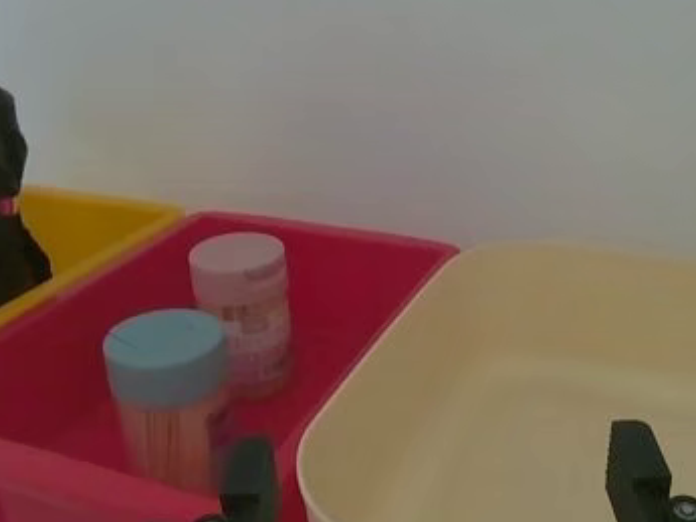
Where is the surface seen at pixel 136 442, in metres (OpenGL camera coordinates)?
(-0.087, -0.076, -0.335)

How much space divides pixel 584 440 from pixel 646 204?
0.16 m

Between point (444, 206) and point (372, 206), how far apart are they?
0.05 meters

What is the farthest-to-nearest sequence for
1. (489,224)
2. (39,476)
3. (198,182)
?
(198,182), (489,224), (39,476)

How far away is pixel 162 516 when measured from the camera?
0.852 feet

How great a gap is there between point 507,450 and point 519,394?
49 mm

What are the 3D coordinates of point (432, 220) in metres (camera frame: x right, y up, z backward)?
(0.056, 0.026, -0.522)

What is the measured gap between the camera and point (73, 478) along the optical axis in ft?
0.91

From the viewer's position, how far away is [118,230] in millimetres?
518

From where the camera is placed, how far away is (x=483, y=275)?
432 millimetres

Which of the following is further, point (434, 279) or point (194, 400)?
point (434, 279)

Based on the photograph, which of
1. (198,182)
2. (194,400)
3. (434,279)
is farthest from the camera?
(198,182)

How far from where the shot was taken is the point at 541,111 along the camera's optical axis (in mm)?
469

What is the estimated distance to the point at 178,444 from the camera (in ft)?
1.09

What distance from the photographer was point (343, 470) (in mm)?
312

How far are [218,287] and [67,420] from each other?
103mm

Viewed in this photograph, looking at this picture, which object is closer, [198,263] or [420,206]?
[198,263]

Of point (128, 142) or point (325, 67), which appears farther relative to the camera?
point (128, 142)

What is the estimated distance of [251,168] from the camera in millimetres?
559

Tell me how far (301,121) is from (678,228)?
0.25 m

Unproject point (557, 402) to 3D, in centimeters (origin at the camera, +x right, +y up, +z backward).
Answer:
(11.4, -7.7, -42.2)

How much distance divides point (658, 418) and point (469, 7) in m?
0.26

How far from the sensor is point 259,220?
1.595 feet
